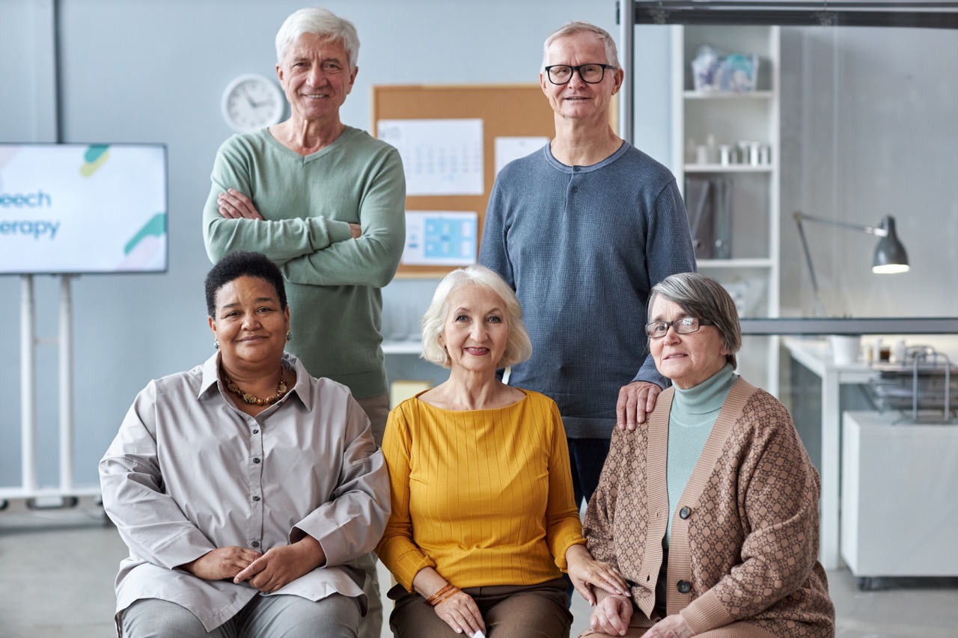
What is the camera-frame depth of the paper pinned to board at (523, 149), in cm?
476.2
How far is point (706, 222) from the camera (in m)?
3.211
